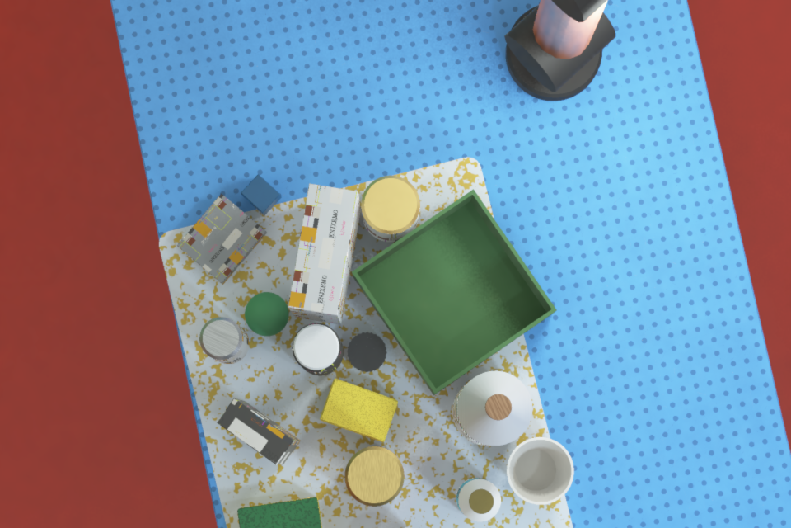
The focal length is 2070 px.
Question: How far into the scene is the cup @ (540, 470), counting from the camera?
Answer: Somewhere near 2.66 m.

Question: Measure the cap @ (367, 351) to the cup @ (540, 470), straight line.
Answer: 0.27 m

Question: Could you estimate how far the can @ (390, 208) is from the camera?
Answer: Its depth is about 2.58 m.

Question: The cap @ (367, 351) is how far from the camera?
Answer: Estimated at 2.66 m.

